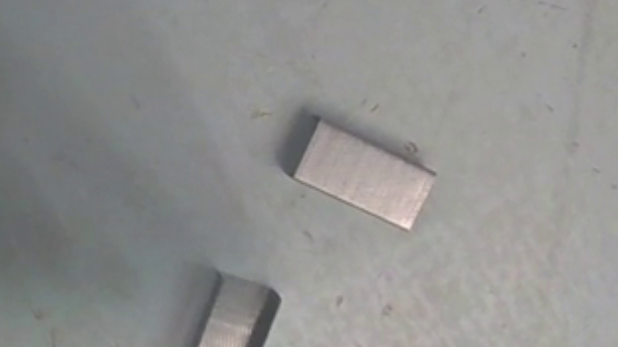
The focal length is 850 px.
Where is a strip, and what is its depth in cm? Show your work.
Location: (345, 165)
Edges: (306, 148), (422, 203)
Size in pixels = √((422 - 306)² + (203 - 148)²) = 128 px
Real size ≈ 2.6 cm
Depth = focal length × real size / size in pixels = 850 × 2.6 / 128 = 17.3 cm
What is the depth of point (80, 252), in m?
0.17
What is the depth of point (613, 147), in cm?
17.7
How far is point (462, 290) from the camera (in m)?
0.18
